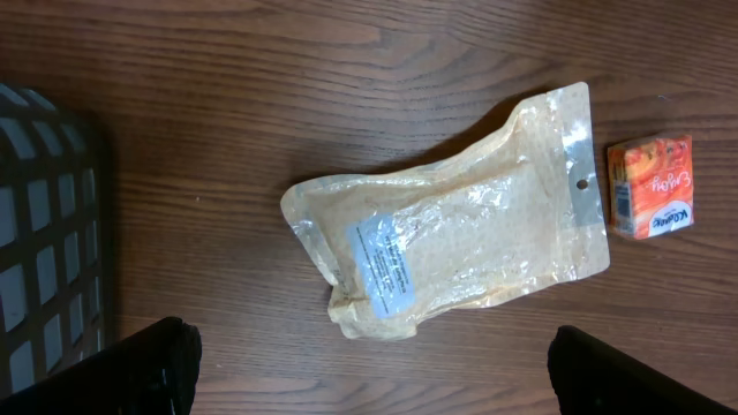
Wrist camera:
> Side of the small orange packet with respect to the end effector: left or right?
Right
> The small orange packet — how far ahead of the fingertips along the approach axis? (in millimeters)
Roughly 197 millimeters
